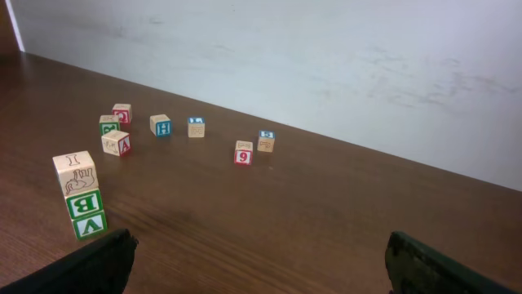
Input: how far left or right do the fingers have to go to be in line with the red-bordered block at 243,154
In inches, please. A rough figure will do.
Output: left 1 inch
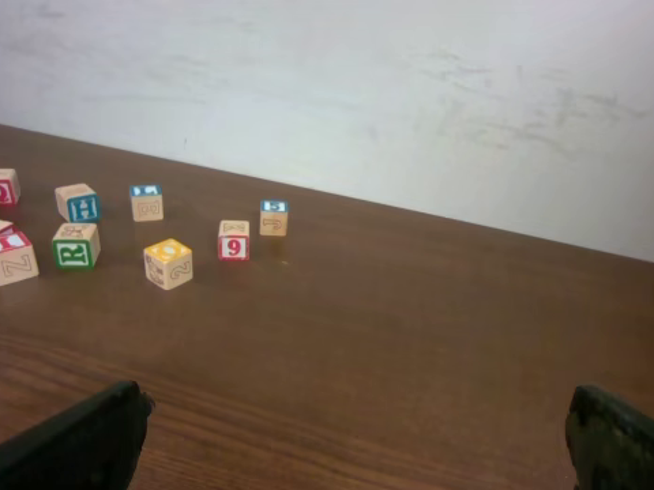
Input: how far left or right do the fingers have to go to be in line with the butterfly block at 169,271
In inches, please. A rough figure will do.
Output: left 6 inches
